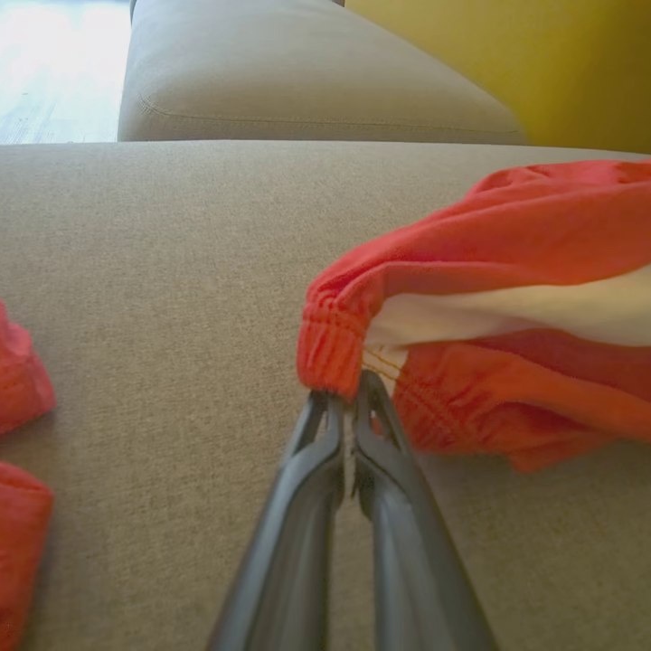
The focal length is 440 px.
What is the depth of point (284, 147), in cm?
33.8
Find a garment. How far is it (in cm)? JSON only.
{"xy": [581, 315], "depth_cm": 11.7}
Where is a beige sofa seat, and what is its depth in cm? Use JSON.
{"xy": [263, 69], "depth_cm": 59.2}
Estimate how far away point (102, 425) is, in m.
0.147
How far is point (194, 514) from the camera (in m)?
0.131
